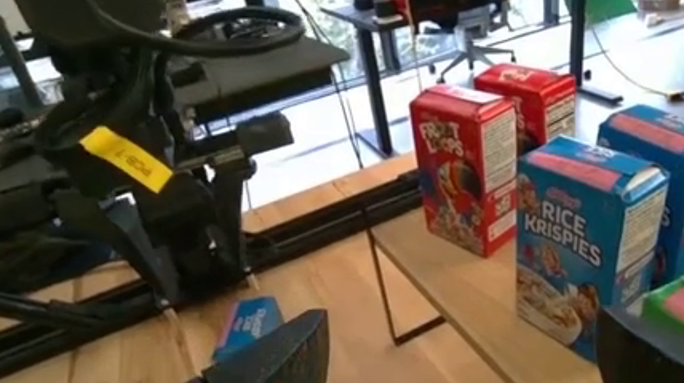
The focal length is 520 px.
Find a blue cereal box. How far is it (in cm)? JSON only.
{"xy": [592, 189], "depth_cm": 26.6}
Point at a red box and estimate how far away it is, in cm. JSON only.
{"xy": [464, 118], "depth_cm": 36.8}
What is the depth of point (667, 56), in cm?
366.2
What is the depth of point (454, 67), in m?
3.457
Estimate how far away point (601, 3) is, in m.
4.240
